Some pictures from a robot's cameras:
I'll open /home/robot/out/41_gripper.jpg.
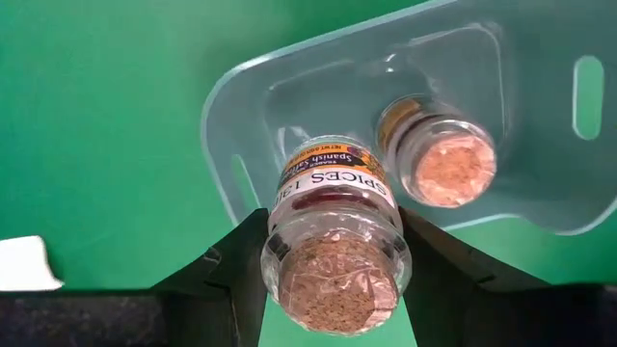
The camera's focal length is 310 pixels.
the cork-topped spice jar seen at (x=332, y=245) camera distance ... 3.0 inches
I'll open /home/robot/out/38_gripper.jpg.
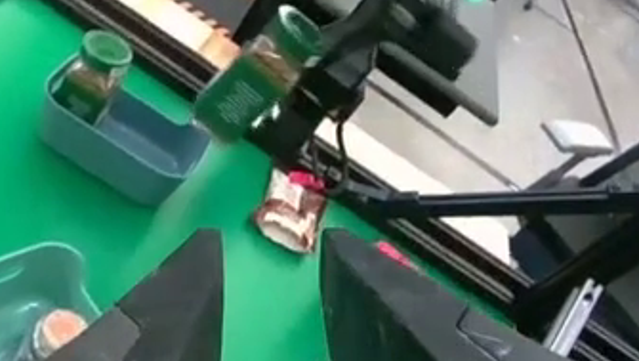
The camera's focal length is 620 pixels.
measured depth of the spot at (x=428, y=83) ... 40.4 inches
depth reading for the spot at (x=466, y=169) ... 118.1 inches
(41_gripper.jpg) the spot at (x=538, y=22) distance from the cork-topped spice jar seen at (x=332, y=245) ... 5.2 inches
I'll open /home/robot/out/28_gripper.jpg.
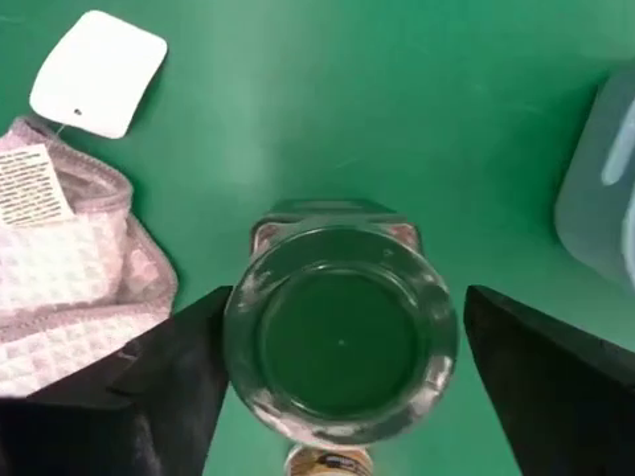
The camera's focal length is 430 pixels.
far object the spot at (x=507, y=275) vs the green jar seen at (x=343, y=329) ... the spot at (x=507, y=275)
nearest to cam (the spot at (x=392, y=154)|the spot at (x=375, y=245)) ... the spot at (x=375, y=245)
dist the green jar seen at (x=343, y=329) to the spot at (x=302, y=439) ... 0.9 inches
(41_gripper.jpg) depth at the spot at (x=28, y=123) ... 7.6 inches
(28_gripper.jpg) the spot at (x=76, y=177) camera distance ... 6.5 inches
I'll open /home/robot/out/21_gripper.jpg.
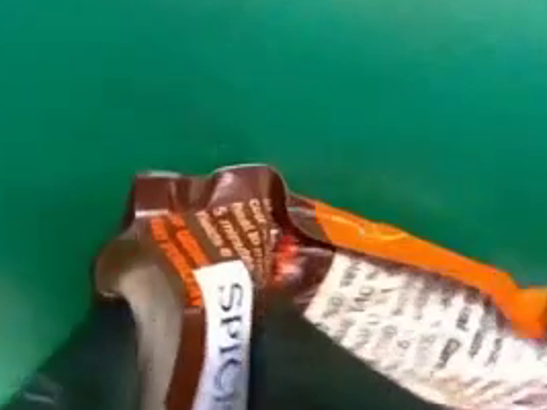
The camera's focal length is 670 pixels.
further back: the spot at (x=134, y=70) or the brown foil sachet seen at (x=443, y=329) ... the brown foil sachet seen at (x=443, y=329)
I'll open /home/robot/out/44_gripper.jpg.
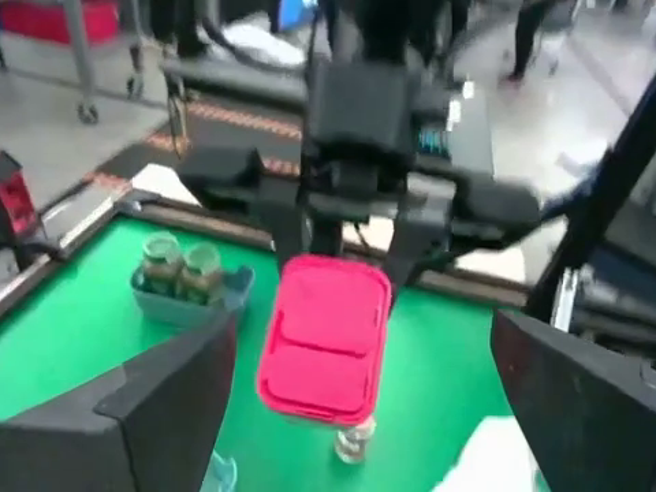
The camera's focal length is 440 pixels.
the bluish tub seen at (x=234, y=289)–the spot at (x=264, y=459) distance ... 9.7 inches
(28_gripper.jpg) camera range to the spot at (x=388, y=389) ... 3.2 inches
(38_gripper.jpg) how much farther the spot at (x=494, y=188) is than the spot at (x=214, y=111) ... 101.7 inches
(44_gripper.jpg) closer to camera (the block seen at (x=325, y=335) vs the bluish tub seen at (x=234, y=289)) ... the block
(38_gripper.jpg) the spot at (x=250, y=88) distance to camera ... 16.9 inches
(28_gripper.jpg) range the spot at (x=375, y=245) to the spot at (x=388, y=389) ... 1.1 inches
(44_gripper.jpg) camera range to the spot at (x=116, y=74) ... 135.7 inches
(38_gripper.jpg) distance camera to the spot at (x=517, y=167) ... 131.5 inches
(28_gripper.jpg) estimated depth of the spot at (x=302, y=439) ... 3.3 inches
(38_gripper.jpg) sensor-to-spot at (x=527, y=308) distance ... 31.1 inches
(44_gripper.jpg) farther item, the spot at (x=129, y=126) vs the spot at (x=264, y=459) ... the spot at (x=129, y=126)
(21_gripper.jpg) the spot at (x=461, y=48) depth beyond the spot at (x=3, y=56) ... 1.1 inches
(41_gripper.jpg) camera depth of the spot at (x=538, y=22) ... 5.1 inches
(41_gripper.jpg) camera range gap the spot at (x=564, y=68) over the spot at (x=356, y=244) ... 2.2 inches
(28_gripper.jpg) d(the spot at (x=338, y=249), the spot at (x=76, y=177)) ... 5.1 inches
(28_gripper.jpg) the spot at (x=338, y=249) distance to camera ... 3.2 inches
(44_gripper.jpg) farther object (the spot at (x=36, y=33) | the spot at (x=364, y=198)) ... the spot at (x=36, y=33)
